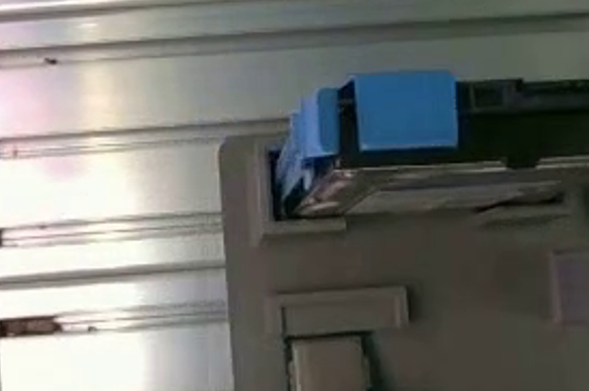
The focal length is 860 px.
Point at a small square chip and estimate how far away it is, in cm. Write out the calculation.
Pixel: (325, 370)
Edge pixels: (291, 377), (368, 377)
Apparent span = 368 - 291 = 77 px
Real span: about 3.3 cm
Distance from the camera = focal length * real span / apparent span = 860 * 3.3 / 77 = 36.9 cm
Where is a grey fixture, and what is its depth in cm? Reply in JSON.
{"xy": [480, 377], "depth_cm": 37.1}
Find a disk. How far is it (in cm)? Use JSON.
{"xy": [504, 132], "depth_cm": 22.6}
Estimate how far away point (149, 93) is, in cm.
38.3
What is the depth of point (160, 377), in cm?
37.7
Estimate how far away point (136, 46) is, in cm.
38.6
